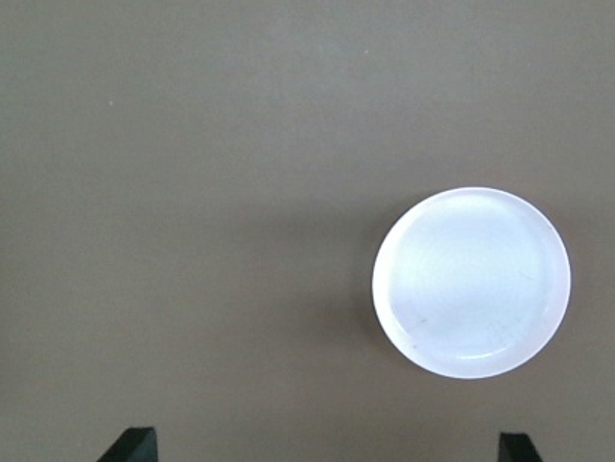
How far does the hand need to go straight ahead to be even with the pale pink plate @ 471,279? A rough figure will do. Something like 39 cm.
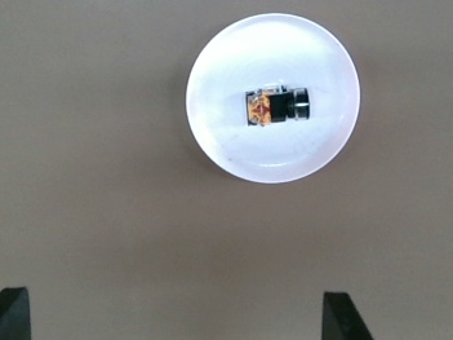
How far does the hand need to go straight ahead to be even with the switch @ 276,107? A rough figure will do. Something like 37 cm.
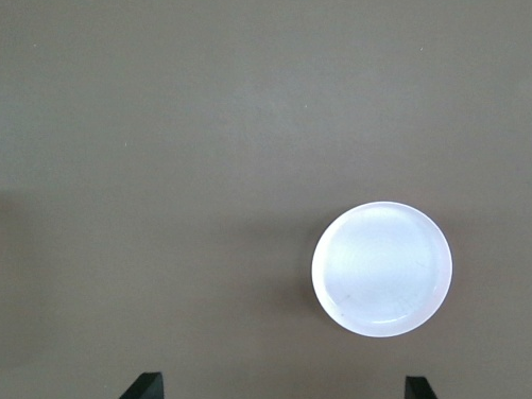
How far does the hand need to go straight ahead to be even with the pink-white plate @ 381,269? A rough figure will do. Something like 39 cm.
